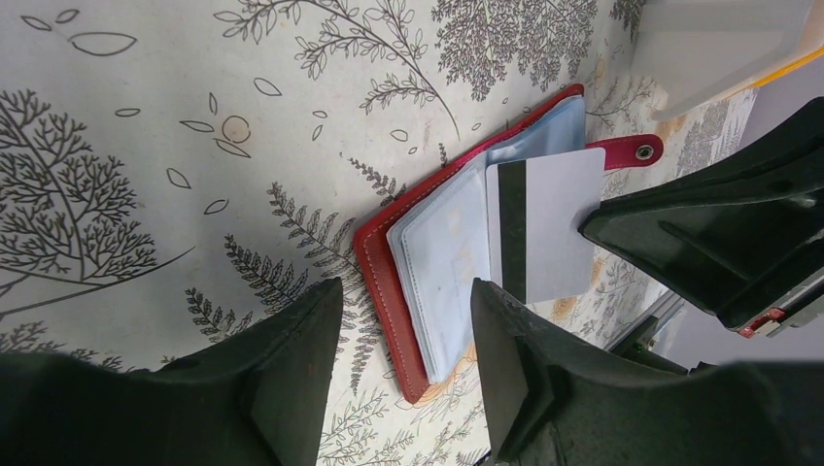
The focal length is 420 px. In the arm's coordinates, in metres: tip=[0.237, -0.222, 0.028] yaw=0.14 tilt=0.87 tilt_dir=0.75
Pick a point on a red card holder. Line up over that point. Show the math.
Red card holder: at (376, 259)
Where the gripper would land: (380, 275)
Error right in the picture ~ -0.002 m
Error up in the picture ~ 0.007 m
Picture right, in the arm's axes = (cos(yaw), sin(yaw)) = (cos(0.14), sin(0.14)) = (0.990, 0.140)
Picture up, in the arm's axes = (-sin(yaw), cos(yaw)) = (-0.140, 0.990)
Move = error right * picture right + error up * picture up = -0.002 * (0.990, 0.140) + 0.007 * (-0.140, 0.990) = (-0.003, 0.007) m
Target = tip + move = (0.237, -0.222) + (-0.003, 0.007) = (0.234, -0.215) m
Distance to move = sqrt((-0.003)**2 + 0.007**2) = 0.008 m
Lined up before moving (within 0.02 m)? 0.008 < 0.02, so yes
